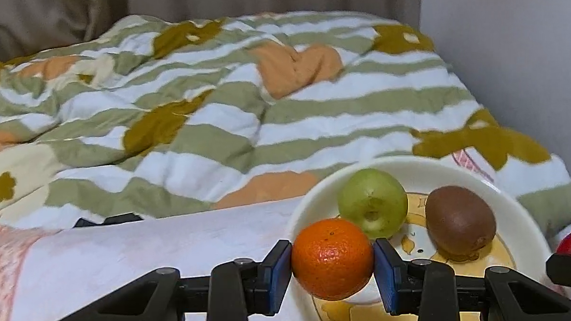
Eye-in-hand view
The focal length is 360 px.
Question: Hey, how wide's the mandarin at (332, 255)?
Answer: It measures about 3.3 cm.

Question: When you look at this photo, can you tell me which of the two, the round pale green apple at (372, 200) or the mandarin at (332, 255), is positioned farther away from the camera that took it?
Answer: My answer is the round pale green apple.

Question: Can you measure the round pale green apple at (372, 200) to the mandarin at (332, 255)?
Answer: I'd say 11.4 cm.

